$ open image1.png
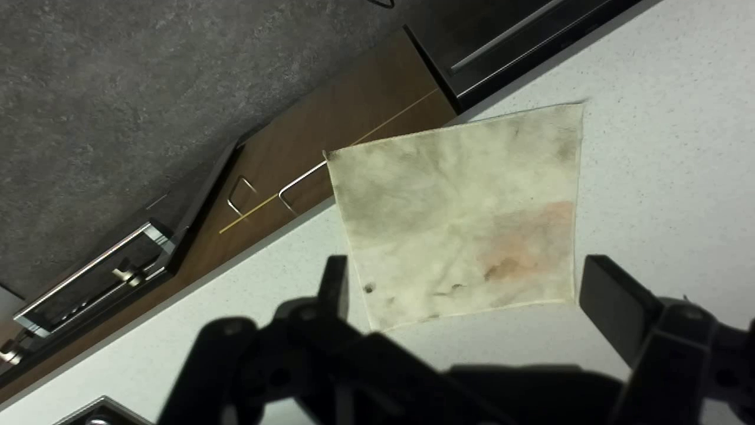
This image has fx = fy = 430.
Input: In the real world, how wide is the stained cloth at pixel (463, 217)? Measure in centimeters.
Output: 28.9 cm
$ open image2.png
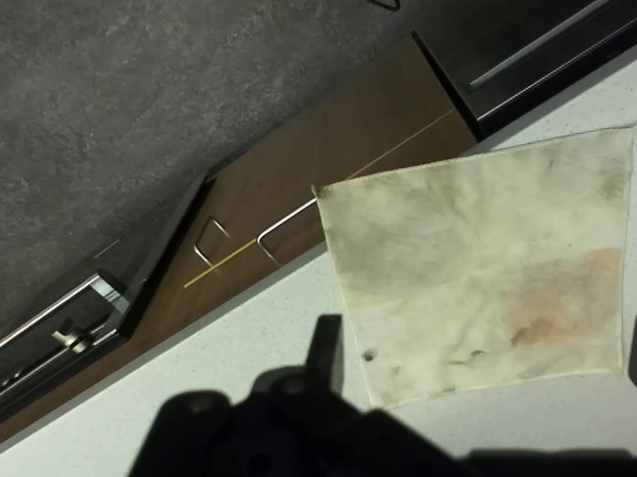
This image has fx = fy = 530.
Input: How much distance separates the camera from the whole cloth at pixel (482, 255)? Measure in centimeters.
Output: 53.7 cm
